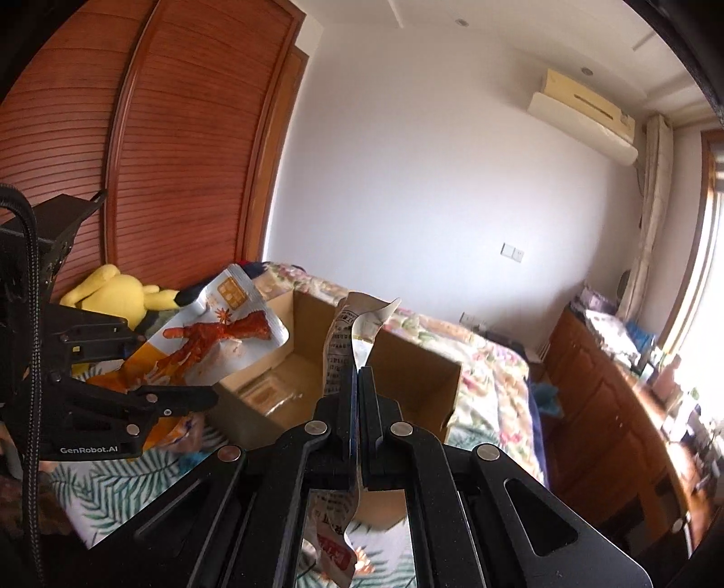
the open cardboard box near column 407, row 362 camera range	16 inches.
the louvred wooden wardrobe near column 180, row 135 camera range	27 inches.
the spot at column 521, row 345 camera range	73 inches.
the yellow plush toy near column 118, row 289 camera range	22 inches.
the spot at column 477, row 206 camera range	67 inches.
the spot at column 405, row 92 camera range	62 inches.
